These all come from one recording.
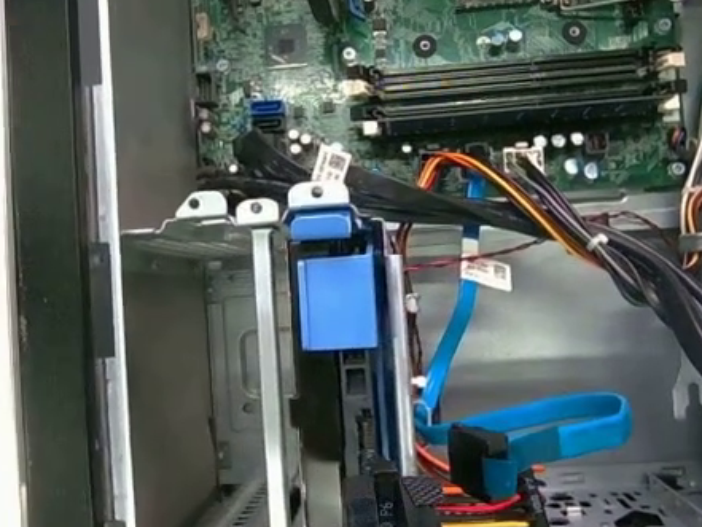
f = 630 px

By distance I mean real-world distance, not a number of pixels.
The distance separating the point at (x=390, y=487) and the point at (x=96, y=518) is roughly 3.2 inches.
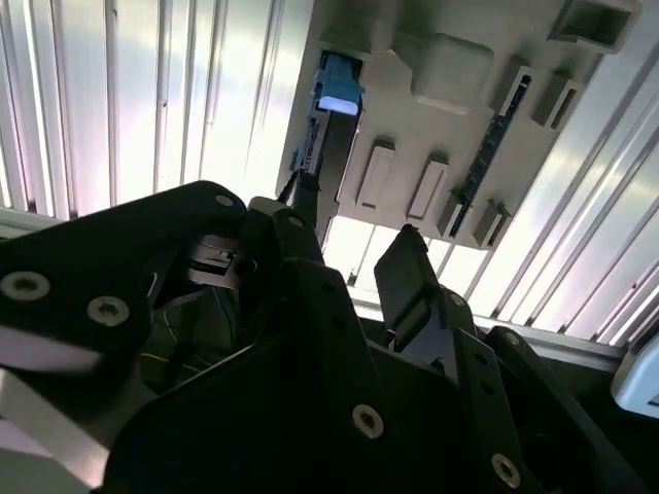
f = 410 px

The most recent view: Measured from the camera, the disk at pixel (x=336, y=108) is 6.7 inches away.
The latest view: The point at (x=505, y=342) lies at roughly 4.6 inches from the camera.
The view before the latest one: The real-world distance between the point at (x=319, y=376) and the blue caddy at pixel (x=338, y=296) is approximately 1.0 inches.
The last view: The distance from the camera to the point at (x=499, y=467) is 2.7 inches.
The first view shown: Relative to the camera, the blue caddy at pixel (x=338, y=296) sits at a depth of 7.1 inches.
